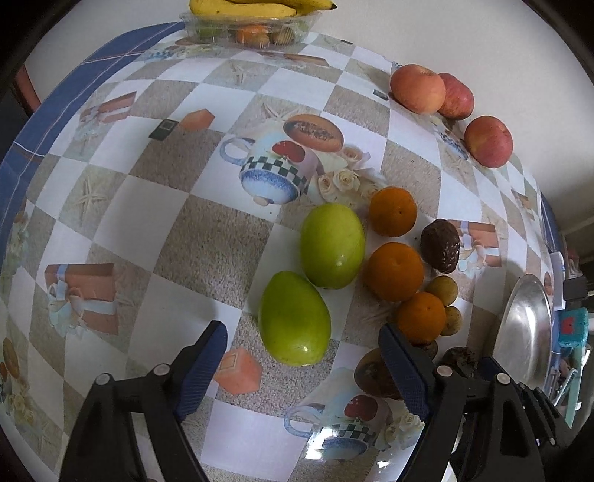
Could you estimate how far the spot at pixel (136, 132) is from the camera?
~5.7 in

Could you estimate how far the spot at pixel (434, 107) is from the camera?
~7.7 in

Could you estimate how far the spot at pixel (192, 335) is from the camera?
~4.9 in

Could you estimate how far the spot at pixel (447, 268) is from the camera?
~6.1 in

